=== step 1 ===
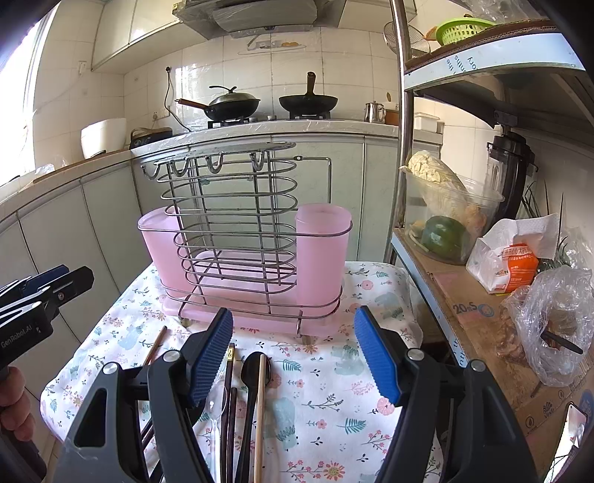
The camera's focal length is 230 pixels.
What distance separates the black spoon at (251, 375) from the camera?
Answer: 0.239 metres
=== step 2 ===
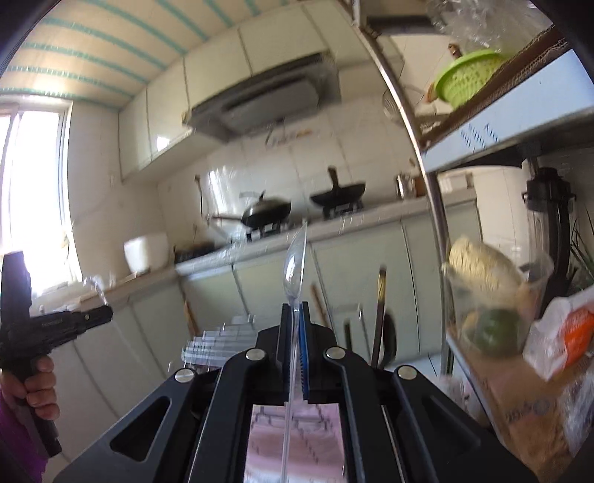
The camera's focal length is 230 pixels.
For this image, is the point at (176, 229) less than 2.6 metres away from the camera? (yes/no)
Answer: yes
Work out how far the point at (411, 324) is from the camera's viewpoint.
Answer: 0.925 metres
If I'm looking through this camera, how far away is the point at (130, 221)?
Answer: 1.424 metres
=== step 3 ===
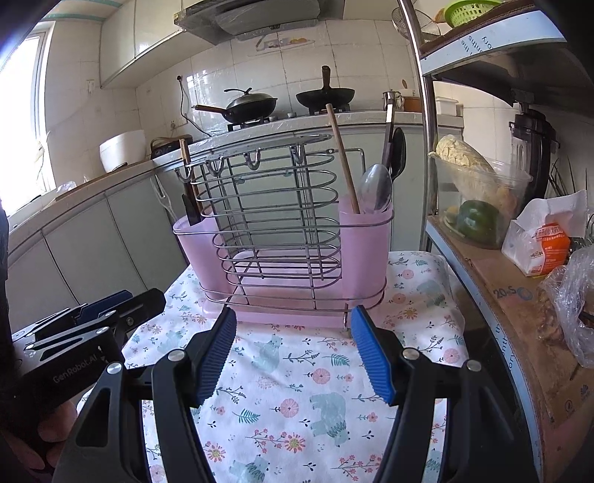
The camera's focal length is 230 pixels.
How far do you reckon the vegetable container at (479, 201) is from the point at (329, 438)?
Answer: 0.471 metres
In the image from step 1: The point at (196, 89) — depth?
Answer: 1.185 metres
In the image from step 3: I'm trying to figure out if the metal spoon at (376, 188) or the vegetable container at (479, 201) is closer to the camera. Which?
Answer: the metal spoon
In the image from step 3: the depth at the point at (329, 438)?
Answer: 0.169 metres
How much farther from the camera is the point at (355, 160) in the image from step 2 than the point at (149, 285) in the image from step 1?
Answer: 0.982 metres
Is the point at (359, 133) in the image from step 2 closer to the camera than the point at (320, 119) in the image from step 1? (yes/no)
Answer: no
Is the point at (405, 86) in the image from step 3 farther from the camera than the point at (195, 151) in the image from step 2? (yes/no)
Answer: no
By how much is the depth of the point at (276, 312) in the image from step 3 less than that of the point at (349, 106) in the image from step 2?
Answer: 1.000 metres
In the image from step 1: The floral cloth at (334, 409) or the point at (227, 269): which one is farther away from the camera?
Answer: the point at (227, 269)
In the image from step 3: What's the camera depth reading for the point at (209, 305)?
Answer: 0.331 metres
